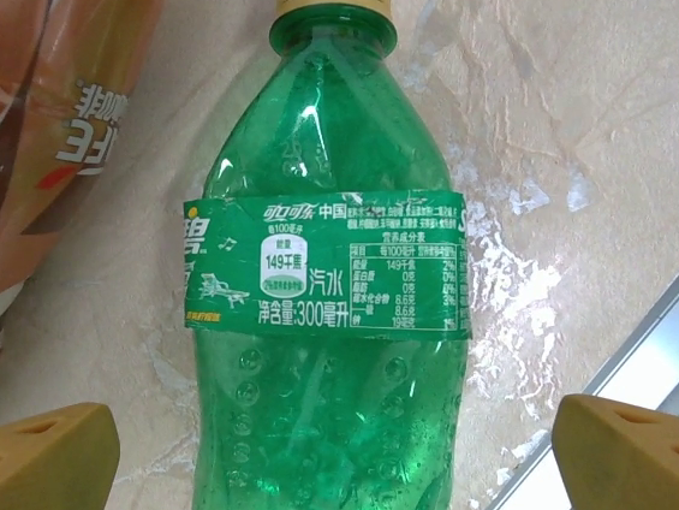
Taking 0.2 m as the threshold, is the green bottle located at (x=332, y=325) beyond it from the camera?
nope
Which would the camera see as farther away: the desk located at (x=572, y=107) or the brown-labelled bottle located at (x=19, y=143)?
the desk
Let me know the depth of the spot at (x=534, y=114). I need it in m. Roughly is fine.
about 0.14 m
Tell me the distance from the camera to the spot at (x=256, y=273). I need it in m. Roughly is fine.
about 0.09 m
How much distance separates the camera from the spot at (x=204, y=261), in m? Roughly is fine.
about 0.09 m
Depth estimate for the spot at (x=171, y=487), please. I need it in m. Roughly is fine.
about 0.14 m
